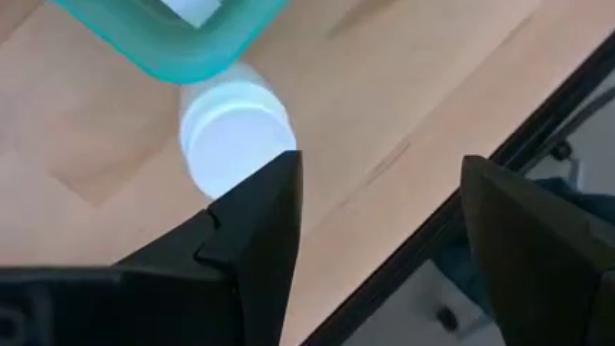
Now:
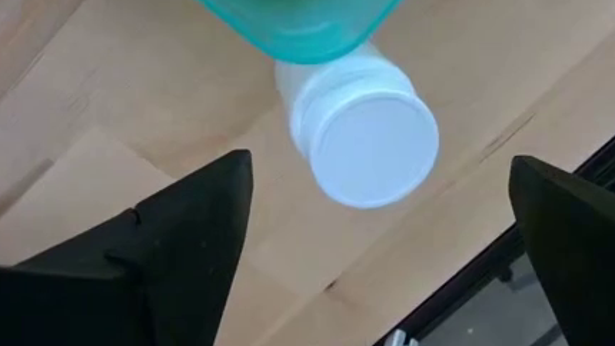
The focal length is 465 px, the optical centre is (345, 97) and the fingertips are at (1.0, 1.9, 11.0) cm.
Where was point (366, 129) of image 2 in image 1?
[234, 136]
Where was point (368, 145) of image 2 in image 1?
[236, 149]
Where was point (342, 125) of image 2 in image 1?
[213, 130]
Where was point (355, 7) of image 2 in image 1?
[230, 43]
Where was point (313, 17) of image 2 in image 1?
[201, 50]
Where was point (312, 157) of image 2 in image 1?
[189, 160]
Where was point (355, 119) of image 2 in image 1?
[223, 126]
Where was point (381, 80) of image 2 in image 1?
[248, 99]
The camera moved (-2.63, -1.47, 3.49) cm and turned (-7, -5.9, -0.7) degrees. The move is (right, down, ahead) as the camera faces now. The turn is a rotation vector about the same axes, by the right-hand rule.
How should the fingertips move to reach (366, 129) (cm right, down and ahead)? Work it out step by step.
Same point in image 1: (234, 136)
Lens distortion: small
Corrected for the turn = (234, 136) rotated by (7, 5.9, 0.7) degrees = (284, 78)
Shift in x = 284 - 366 = -82 px
Pixels from centre = 284 - 345 = -61 px
Depth = (focal length * move right - pixels from centre * move ahead) / shift = (465 * (-2.63) - (-61) * 3.49) / (-82) = (-1222.95 - (-212.89)) / (-82) = -1010.06 / (-82) = 12.3 cm
Right of the camera = (x - centre x) * depth / focal length = (366 - 345) * 12.3 / 465 = 0.6 cm
Down from the camera = (y - centre y) * depth / focal length = (129 - 97) * 12.3 / 465 = 0.8 cm
Offset = (right, down, depth) - fingertips = (0.6, 0.8, 12.3) - (1.0, 1.9, 11.0) = (-0.4, -1.1, 1.3) cm
If I closed now, would that point be between the fingertips? no
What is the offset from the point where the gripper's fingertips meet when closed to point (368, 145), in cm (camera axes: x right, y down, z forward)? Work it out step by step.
Same point in image 1: (236, 149)
Lens distortion: small
Corrected for the turn = (236, 149) rotated by (7, 5.9, 0.7) degrees = (286, 90)
Shift in x = 286 - 368 = -82 px
Pixels from centre = 286 - 345 = -59 px
Depth = (focal length * move right - pixels from centre * move ahead) / shift = (465 * (-2.63) - (-59) * 3.49) / (-82) = (-1222.95 - (-205.91)) / (-82) = -1017.04 / (-82) = 12.4 cm
Right of the camera = (x - centre x) * depth / focal length = (368 - 345) * 12.4 / 465 = 0.6 cm
Down from the camera = (y - centre y) * depth / focal length = (145 - 97) * 12.4 / 465 = 1.3 cm
Offset = (right, down, depth) - fingertips = (0.6, 1.3, 12.4) - (1.0, 1.9, 11.0) = (-0.4, -0.6, 1.4) cm
If I closed now, would that point be between the fingertips? maybe
